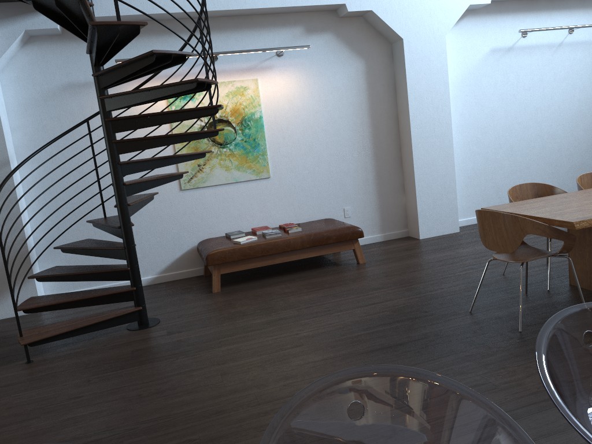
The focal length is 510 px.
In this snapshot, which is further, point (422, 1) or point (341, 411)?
point (422, 1)

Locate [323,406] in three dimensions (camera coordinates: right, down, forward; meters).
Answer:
(0.06, 0.37, 1.03)

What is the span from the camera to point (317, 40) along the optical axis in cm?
633

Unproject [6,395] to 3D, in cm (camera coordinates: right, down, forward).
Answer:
(-201, 120, 355)

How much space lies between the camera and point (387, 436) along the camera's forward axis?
1064 mm

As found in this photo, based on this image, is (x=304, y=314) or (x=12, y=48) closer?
(x=304, y=314)

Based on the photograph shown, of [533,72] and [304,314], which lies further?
[533,72]

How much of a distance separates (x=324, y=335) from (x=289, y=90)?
3.46 m

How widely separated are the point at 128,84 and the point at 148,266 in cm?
211

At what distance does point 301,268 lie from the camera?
600cm

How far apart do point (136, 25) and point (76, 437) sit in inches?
104

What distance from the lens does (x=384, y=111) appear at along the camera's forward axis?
6701 mm

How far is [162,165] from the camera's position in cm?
475

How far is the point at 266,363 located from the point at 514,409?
1.61 m

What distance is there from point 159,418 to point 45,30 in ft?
14.0

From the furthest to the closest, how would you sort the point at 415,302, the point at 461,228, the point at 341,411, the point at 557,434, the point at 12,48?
1. the point at 461,228
2. the point at 12,48
3. the point at 415,302
4. the point at 557,434
5. the point at 341,411

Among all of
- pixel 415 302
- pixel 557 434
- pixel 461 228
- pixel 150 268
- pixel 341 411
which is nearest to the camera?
pixel 341 411

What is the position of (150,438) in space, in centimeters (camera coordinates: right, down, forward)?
(-79, 118, 279)

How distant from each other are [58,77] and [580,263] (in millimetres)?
5455

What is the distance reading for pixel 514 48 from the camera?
7.14 meters

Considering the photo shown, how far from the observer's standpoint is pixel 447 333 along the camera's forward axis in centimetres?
367

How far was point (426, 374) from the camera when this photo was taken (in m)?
1.07

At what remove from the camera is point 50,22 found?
17.1ft
